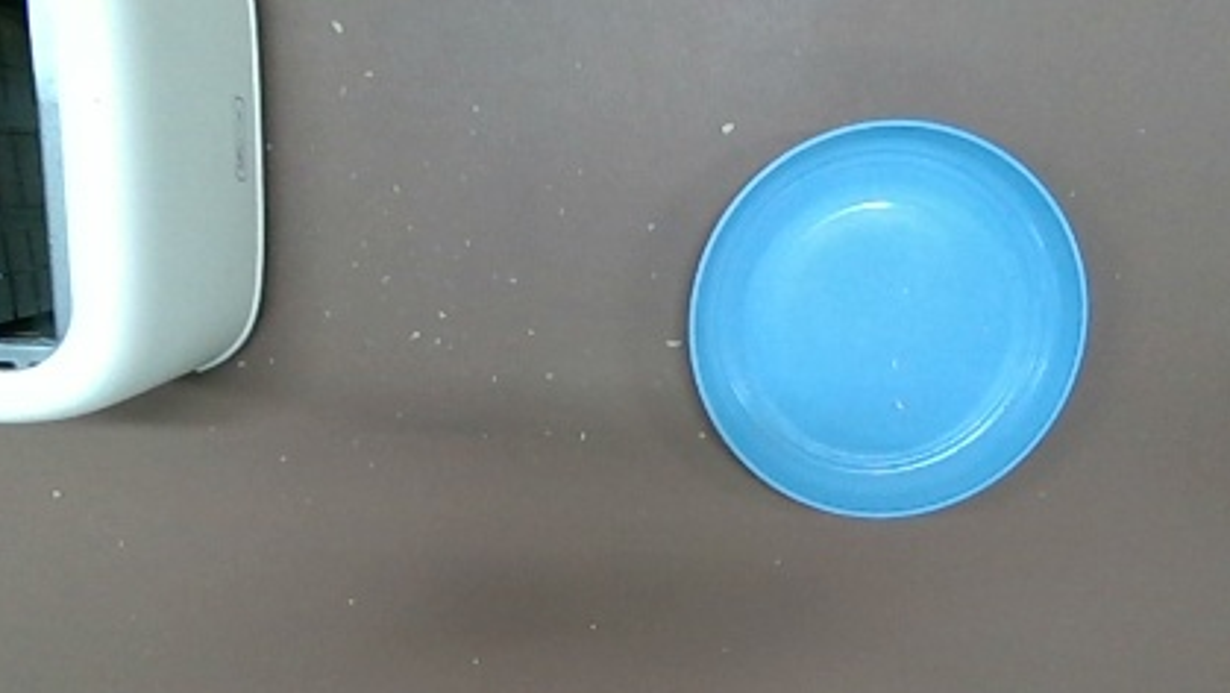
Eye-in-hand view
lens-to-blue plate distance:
57.9 centimetres
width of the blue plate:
19.7 centimetres
